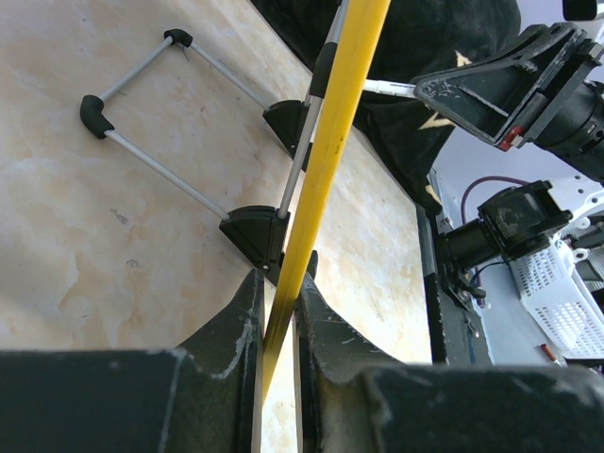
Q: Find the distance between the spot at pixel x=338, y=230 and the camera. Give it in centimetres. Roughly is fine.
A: 39 centimetres
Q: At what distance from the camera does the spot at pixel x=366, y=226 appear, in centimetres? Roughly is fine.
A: 45 centimetres
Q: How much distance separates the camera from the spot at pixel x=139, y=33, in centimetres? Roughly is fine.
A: 29 centimetres
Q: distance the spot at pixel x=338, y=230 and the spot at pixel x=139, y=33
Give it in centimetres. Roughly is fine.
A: 23 centimetres
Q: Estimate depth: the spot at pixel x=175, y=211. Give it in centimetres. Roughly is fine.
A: 23 centimetres
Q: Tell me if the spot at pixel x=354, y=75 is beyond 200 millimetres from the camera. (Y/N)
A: N
